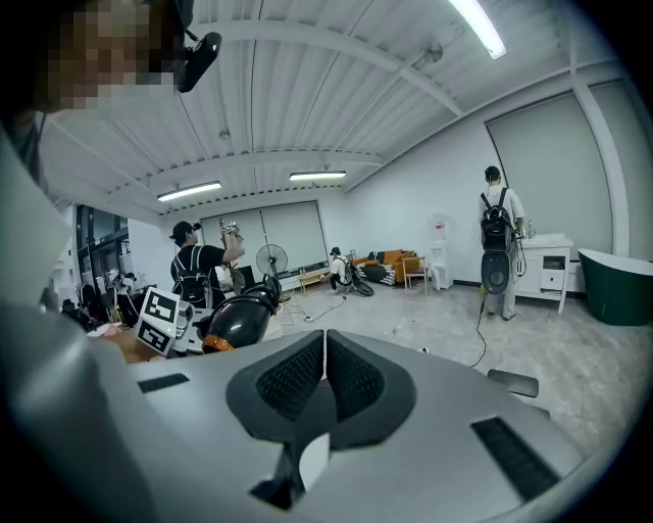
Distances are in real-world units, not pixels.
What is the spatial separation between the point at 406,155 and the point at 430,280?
2.604 metres

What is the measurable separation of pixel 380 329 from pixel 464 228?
2.125 metres

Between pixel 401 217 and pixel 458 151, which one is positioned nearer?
pixel 458 151

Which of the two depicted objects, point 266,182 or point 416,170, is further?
point 266,182

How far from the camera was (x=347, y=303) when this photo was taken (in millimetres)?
2721

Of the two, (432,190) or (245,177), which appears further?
(245,177)

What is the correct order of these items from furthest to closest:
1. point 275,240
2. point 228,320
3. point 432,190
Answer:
point 275,240 → point 432,190 → point 228,320

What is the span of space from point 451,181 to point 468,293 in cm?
186.2

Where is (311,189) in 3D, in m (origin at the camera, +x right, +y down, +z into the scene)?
(-0.521, -2.049, 4.477)

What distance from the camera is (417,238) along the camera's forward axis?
2953 millimetres

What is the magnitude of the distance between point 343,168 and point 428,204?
2145mm

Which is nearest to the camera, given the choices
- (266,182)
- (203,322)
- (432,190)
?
(203,322)

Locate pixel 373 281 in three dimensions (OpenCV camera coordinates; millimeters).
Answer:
(1071, 586, 3567)

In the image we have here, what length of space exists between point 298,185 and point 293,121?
8.012 feet

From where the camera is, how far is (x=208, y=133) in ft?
4.434

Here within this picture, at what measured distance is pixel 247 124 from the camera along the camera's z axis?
1460mm

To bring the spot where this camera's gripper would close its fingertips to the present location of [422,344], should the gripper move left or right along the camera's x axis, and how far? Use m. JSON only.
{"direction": "right", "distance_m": 0.974}

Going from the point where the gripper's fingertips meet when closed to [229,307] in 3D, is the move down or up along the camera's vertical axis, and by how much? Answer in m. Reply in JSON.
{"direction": "down", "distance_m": 0.034}

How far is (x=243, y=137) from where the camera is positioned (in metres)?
1.680

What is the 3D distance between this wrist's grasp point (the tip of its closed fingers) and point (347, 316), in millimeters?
2358

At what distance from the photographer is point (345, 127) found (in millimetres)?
1960

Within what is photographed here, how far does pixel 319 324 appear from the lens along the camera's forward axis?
7.253 feet

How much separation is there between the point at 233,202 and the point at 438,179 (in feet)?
15.718

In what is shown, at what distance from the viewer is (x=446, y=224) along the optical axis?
2.321m

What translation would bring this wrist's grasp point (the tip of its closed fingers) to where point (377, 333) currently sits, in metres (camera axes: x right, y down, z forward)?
(0.589, 0.875, 1.608)

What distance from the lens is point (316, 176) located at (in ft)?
9.079

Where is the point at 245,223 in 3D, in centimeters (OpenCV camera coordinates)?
(-231.8, -93.2, 394.7)
